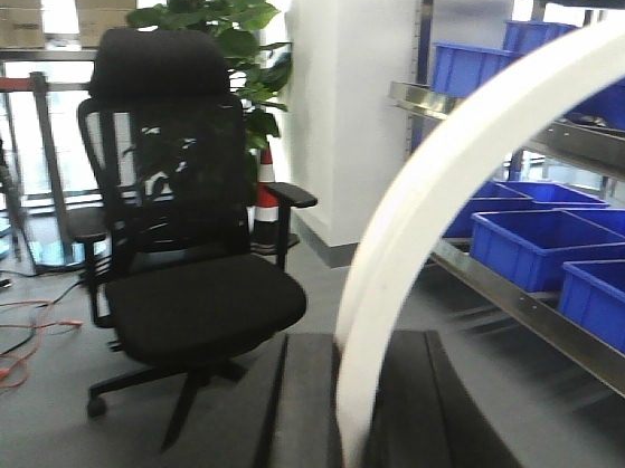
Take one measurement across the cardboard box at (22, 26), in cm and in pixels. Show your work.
Real size ≈ 14.6 cm
Endpoints: (22, 9), (22, 47)
Apparent size = 47 - 9 = 38 px
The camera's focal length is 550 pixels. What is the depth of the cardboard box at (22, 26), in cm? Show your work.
Depth = focal length · real size / apparent size = 550 · 14.6 / 38 = 211.3 cm
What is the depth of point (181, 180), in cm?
169.1
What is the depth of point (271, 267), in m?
1.689
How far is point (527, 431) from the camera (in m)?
1.635
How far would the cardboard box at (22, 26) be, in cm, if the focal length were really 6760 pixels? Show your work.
Depth = focal length · real size / apparent size = 6760 · 14.6 / 38 = 2597.3 cm
